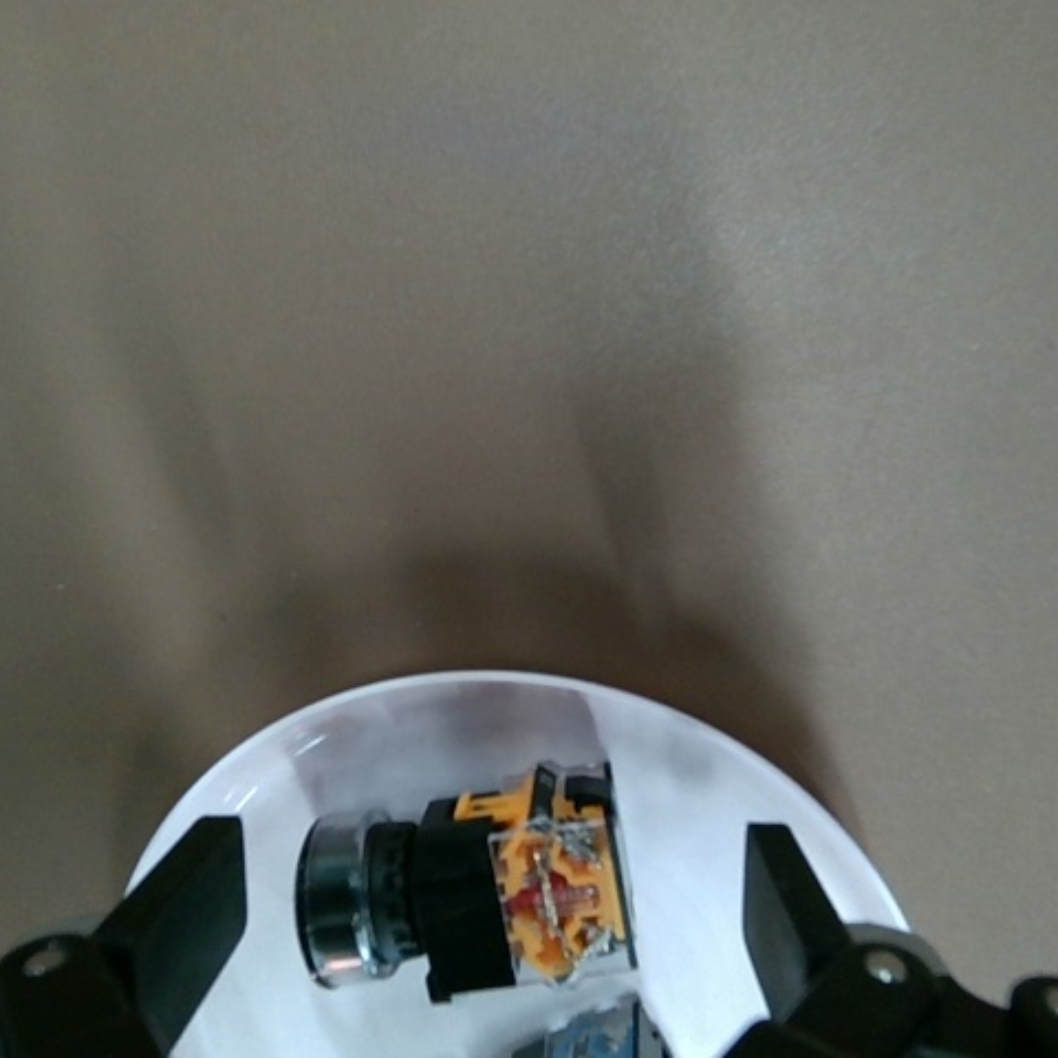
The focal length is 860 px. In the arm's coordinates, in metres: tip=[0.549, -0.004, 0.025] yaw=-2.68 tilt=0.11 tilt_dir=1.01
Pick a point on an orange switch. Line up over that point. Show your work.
Orange switch: pixel (530, 887)
Going straight down, the gripper lands at: (504, 834)
Gap right in the picture ≈ 0.005 m
Gap up in the picture ≈ -0.010 m
Picture right, in the arm's axes = (cos(yaw), sin(yaw)) = (cos(-2.68), sin(-2.68)) = (-0.895, -0.445)
Picture up, in the arm's axes = (-sin(yaw), cos(yaw)) = (0.445, -0.895)
Move = gap right × picture right + gap up × picture up = 0.005 × (-0.895, -0.445) + (-0.010) × (0.445, -0.895) = (-0.009, 0.007) m
Goal = tip + move = (0.549, -0.004) + (-0.009, 0.007) = (0.540, 0.003) m
Length of the move = √((-0.009)² + 0.007²) = 0.011 m
Lined up before moving (within 0.02 m)? 0.011 < 0.02, so yes
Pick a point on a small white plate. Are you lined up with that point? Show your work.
Small white plate: pixel (730, 772)
Going straight down, the gripper lands at: (504, 834)
Gap right in the picture ≈ 0.046 m
Gap up in the picture ≈ 0.003 m
Picture right, in the arm's axes = (cos(yaw), sin(yaw)) = (cos(-2.68), sin(-2.68)) = (-0.895, -0.445)
Picture up, in the arm's axes = (-sin(yaw), cos(yaw)) = (0.445, -0.895)
Move = gap right × picture right + gap up × picture up = 0.046 × (-0.895, -0.445) + 0.003 × (0.445, -0.895) = (-0.040, -0.023) m
Goal = tip + move = (0.549, -0.004) + (-0.040, -0.023) = (0.509, -0.027) m
Length of the move = √((-0.040)² + (-0.023)²) = 0.046 m
Lined up (within 0.02 m)? 0.046 ≥ 0.02, so no
